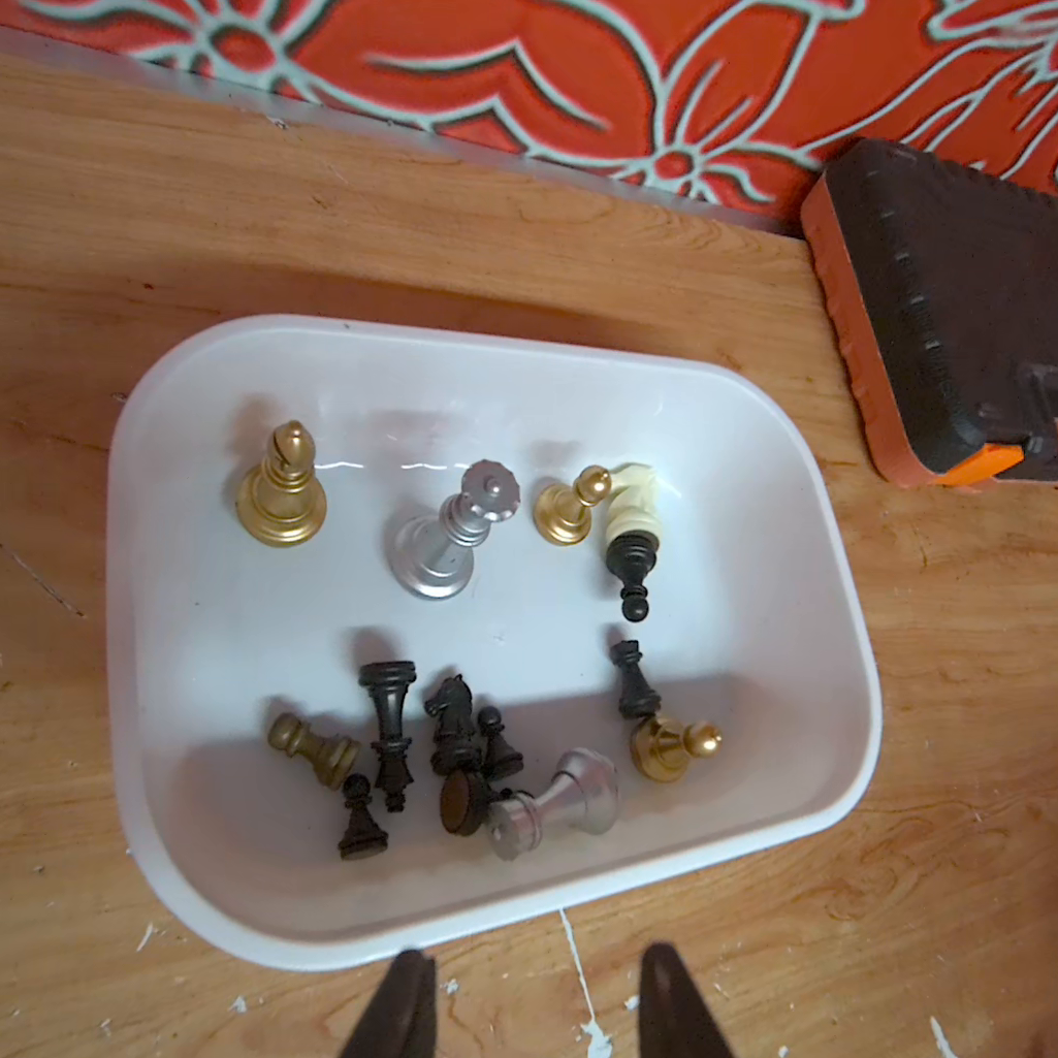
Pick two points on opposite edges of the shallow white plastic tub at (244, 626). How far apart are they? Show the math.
Physical size: about 16.4 cm
Edges: (387, 326), (543, 911)
Size in pixels = sqrt((543 - 387)^2 + (911 - 326)^2) = 605 px
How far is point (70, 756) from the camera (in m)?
0.204
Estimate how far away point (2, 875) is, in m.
0.190
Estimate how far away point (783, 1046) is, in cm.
27.2
